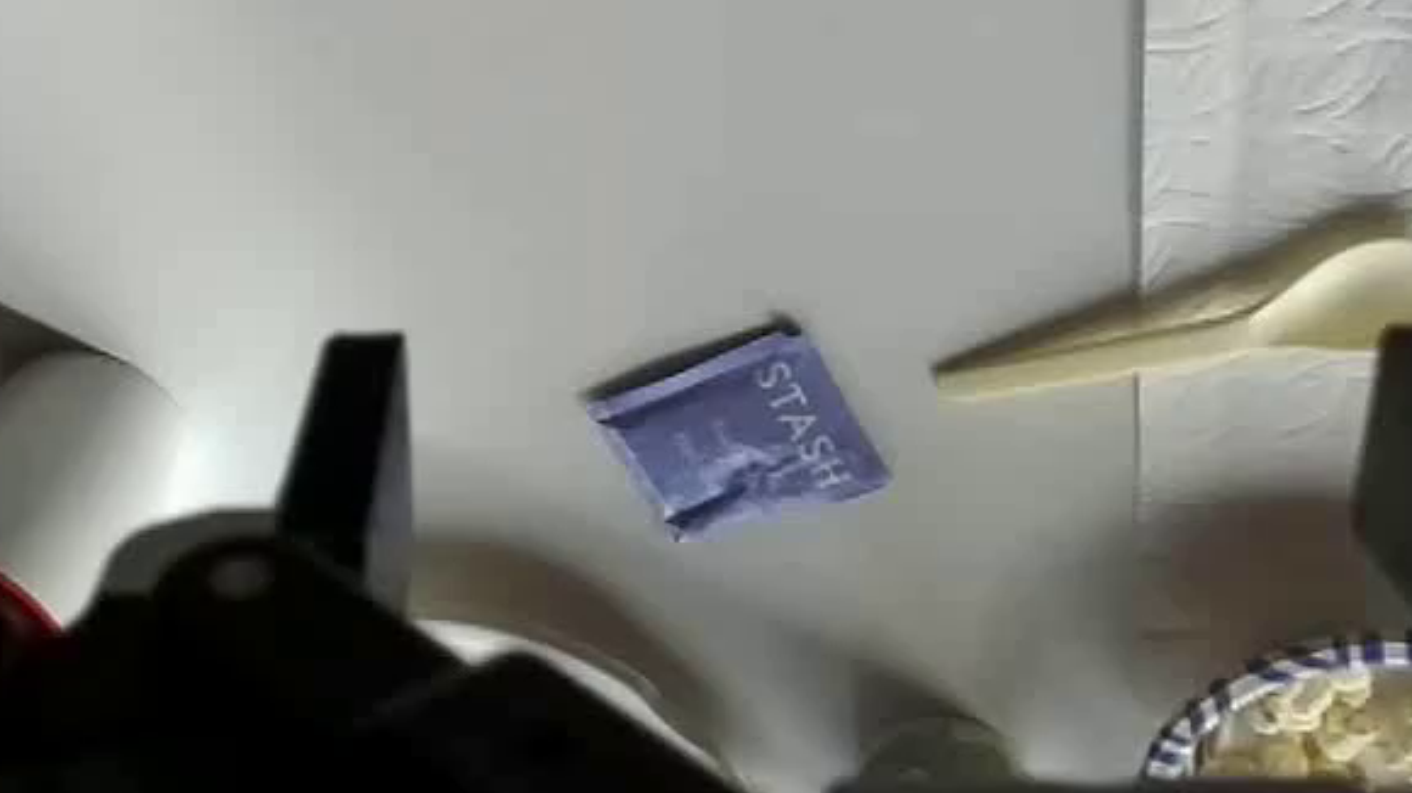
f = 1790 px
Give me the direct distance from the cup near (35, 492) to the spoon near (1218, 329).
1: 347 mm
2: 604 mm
1
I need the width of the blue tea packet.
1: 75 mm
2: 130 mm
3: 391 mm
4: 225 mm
1
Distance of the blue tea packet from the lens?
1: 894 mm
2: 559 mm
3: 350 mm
2
